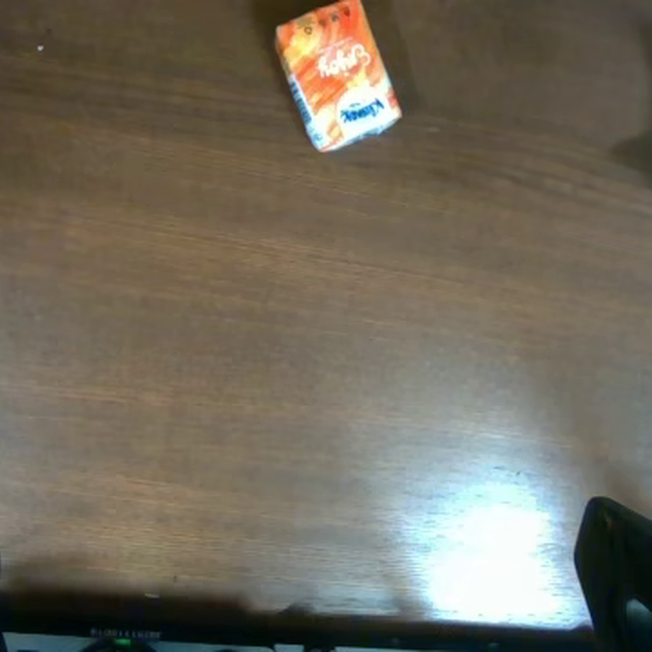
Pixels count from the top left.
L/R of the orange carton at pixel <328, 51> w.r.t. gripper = Right.
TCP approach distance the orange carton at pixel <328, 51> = 12.0 in.
